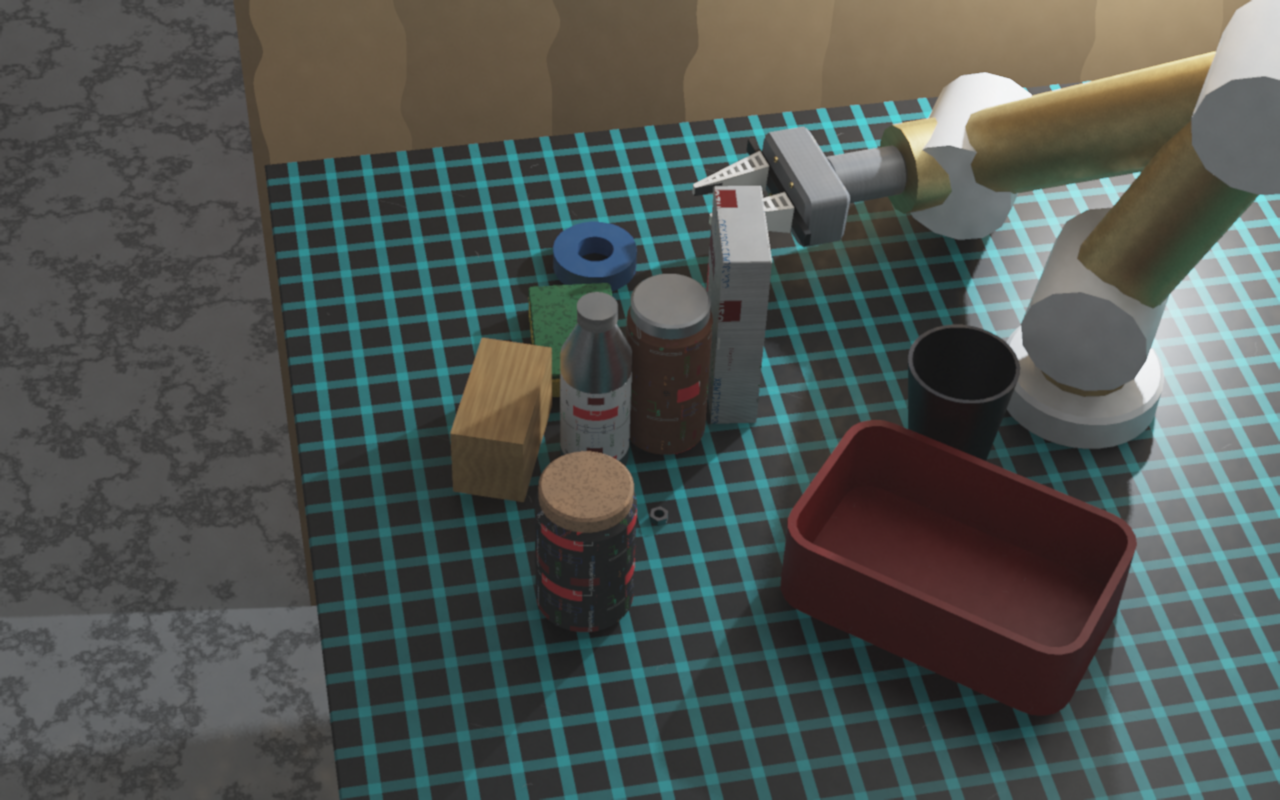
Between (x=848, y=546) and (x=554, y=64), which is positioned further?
(x=554, y=64)

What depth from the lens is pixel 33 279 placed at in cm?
297.4

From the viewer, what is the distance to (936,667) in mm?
1555

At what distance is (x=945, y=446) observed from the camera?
1619 millimetres

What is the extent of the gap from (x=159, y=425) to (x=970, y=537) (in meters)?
1.439

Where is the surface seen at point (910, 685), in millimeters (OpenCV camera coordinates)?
(194, 205, 1550)

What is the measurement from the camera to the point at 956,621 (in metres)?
1.511

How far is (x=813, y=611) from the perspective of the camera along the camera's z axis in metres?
1.587

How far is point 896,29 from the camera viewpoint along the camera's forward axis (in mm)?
2136

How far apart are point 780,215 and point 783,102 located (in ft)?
1.416

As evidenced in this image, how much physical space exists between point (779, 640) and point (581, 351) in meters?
0.257

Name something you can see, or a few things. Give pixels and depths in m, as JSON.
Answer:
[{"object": "box", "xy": [737, 302], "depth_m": 1.632}, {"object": "jar", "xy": [585, 541], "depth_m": 1.497}]

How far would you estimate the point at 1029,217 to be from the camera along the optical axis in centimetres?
191.4

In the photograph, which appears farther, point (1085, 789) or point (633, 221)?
point (633, 221)

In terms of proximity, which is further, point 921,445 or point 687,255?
point 687,255

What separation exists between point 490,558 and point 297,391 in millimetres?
237

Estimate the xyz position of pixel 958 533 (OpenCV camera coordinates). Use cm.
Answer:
(24.3, 10.2, 164.9)

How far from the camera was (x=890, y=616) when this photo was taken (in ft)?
5.068
